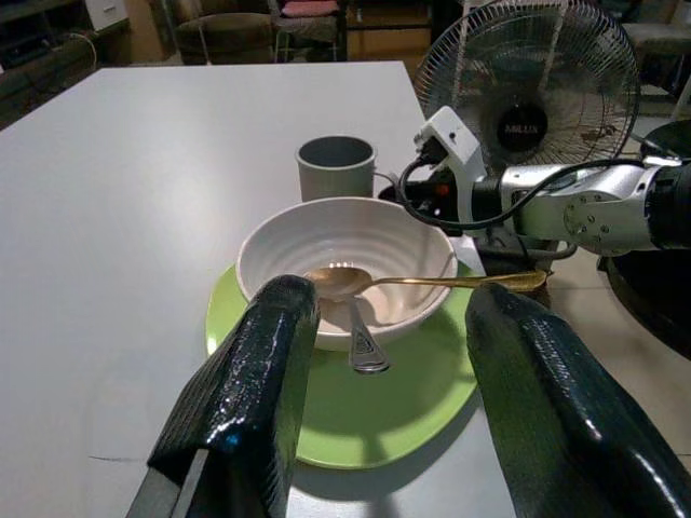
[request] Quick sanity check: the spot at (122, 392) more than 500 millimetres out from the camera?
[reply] No.
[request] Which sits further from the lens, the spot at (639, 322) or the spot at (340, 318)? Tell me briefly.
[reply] I'd go with the spot at (639, 322).
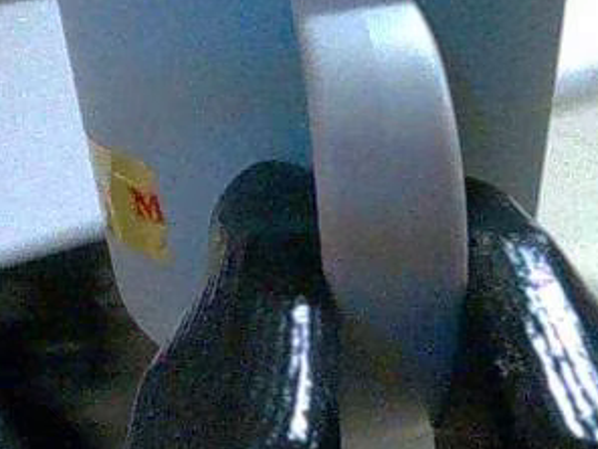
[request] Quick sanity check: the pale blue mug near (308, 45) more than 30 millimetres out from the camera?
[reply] Yes.
